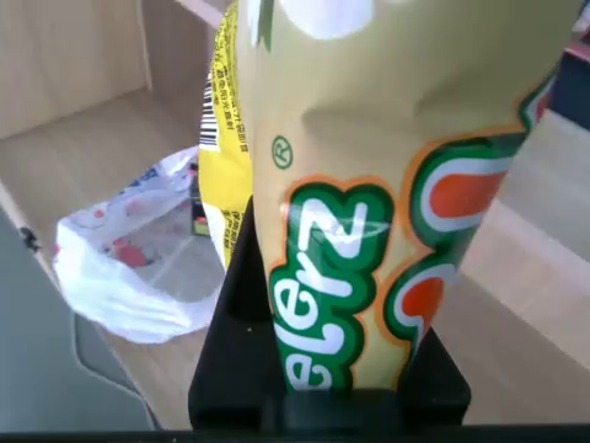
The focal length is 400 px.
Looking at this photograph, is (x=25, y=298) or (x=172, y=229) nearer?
(x=172, y=229)

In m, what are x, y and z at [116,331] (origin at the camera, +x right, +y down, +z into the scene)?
(-0.231, 0.142, 0.497)

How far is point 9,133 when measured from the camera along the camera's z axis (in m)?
0.67

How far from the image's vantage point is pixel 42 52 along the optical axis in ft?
2.07

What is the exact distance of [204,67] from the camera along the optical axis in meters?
0.82

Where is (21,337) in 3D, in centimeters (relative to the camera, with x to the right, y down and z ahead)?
(-77.6, 33.0, 107.0)

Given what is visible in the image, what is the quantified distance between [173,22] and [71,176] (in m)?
0.37

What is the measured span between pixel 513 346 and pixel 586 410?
0.11 metres

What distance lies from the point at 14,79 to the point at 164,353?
1.711ft

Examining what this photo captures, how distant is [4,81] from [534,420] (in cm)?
92.0

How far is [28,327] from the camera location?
1090 mm

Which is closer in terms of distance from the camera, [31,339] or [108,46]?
[108,46]

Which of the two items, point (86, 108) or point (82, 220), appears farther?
point (86, 108)

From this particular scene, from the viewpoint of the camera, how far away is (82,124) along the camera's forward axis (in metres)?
0.70

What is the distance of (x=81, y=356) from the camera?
3.526 feet

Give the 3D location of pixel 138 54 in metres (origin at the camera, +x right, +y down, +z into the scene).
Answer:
(-0.308, -0.327, 0.758)

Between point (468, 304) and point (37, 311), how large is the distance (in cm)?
115.1

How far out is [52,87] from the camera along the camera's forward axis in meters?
0.68

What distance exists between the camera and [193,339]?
51.2 centimetres

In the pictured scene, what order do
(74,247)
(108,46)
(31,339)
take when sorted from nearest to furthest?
(74,247) → (108,46) → (31,339)

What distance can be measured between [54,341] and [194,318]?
2.694 ft

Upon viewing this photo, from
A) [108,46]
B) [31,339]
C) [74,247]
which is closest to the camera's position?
[74,247]

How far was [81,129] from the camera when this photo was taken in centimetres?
68.9
